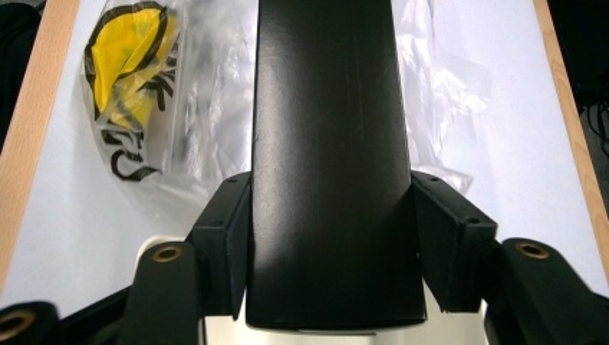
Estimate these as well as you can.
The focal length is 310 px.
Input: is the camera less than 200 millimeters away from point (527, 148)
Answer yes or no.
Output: no
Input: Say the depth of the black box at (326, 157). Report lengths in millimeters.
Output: 92 millimeters, roughly.
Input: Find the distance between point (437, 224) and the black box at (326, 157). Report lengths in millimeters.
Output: 35 millimeters or so.
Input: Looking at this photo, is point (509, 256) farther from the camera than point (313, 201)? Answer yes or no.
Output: no
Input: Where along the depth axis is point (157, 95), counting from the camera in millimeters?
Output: Roughly 218 millimeters.
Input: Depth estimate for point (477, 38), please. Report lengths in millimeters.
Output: Looks like 361 millimeters.
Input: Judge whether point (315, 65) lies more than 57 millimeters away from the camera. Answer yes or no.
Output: yes
